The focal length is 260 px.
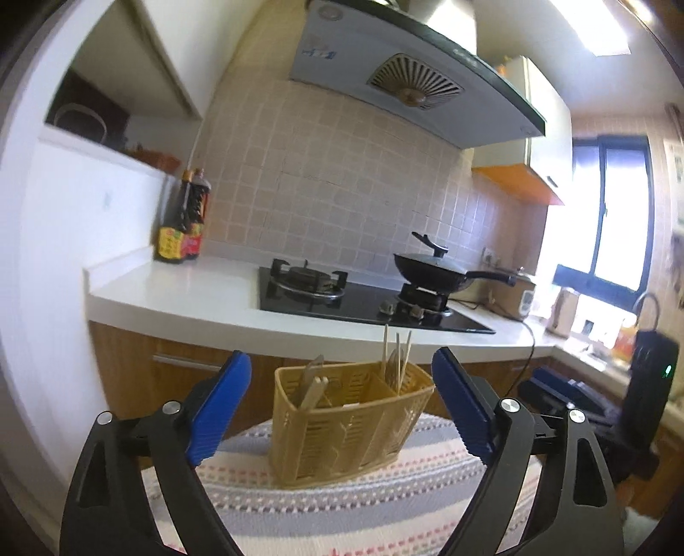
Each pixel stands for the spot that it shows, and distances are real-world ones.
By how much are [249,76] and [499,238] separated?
1.538 metres

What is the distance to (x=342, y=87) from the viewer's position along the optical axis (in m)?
0.847

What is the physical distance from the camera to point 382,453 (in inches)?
11.71

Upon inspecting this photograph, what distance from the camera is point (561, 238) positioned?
1268mm

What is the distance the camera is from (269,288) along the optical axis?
656 millimetres

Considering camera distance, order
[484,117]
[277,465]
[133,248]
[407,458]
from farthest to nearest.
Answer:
1. [484,117]
2. [133,248]
3. [407,458]
4. [277,465]

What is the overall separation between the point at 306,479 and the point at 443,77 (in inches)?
42.48

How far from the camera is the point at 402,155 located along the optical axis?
103.8cm

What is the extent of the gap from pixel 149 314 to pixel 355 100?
1065 mm

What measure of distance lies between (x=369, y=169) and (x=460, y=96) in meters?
0.490

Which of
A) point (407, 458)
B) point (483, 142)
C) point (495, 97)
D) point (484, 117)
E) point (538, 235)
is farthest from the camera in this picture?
point (538, 235)

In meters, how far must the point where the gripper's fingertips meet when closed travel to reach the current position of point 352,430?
0.164

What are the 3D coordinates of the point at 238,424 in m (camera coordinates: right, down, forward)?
(-0.218, 0.290, 0.462)

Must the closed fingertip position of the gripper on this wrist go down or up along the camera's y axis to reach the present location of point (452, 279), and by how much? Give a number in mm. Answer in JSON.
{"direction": "up", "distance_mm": 54}

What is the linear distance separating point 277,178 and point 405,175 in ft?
1.816

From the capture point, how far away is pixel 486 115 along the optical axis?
746mm

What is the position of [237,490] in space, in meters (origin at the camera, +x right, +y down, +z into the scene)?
(-0.123, 0.241, 0.219)

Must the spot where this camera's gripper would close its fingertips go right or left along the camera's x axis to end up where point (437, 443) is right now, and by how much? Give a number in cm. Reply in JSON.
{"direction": "right", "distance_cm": 16.3}

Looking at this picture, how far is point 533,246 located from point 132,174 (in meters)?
1.857

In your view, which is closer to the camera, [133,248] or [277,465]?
[277,465]

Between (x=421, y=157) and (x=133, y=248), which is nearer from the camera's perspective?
(x=133, y=248)

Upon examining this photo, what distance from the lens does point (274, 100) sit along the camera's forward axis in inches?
32.22

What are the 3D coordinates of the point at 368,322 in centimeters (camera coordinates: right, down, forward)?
(5.9, 8.6, 59.7)

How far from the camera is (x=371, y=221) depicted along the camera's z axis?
1.075 metres

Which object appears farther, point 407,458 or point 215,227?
point 215,227

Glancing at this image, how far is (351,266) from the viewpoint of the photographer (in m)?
1.098

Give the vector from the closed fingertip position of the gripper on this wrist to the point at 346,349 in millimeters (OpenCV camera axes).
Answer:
(7, 85, 351)
